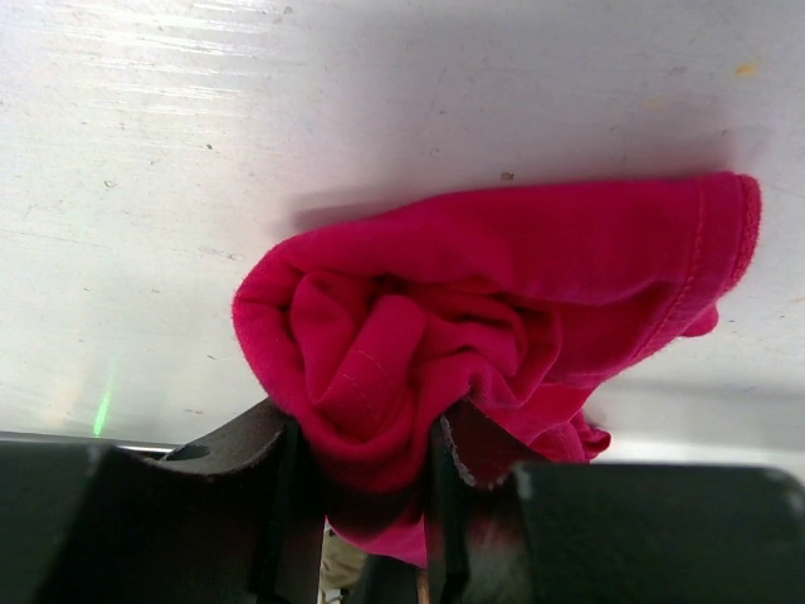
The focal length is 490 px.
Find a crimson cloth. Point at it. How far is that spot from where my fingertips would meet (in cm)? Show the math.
Where the fingertips would meet: at (381, 363), depth ≈ 14.9 cm
Crimson cloth: at (507, 298), depth ≈ 11.6 cm
Ahead = object depth - fingertip depth = 11.6 - 14.9 = -3.3 cm
Right of the fingertips ≈ 3.1 cm
Down from the fingertips ≈ -1.9 cm
Total distance = √(ahead² + right² + down²) = √((-3.3)² + 3.1² + (-1.9)²) = 4.9 cm
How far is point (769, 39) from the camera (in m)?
0.076
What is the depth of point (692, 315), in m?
0.110
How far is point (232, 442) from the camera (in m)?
0.082
